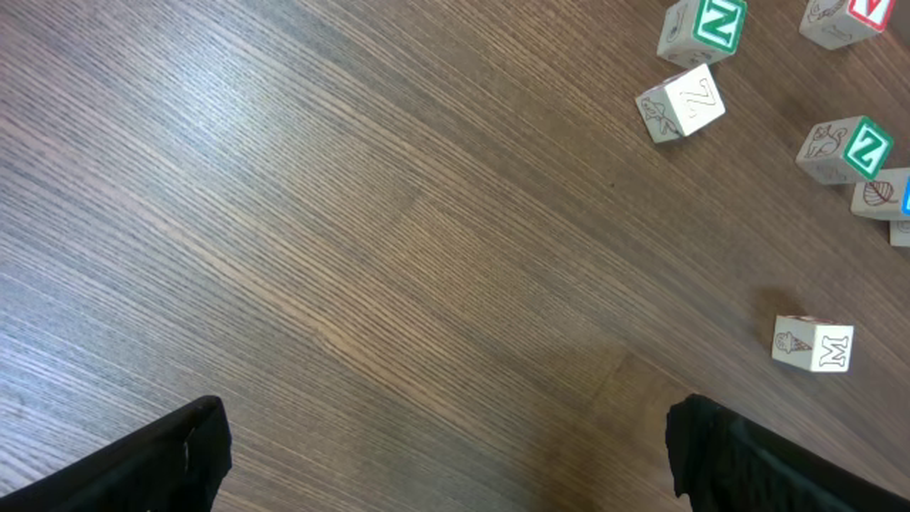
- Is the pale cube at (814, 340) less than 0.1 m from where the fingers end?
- no
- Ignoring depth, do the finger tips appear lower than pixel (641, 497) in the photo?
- no
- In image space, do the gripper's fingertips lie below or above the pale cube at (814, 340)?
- below
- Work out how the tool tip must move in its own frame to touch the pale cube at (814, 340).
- right 0.223 m / down 0.099 m / forward 0.162 m
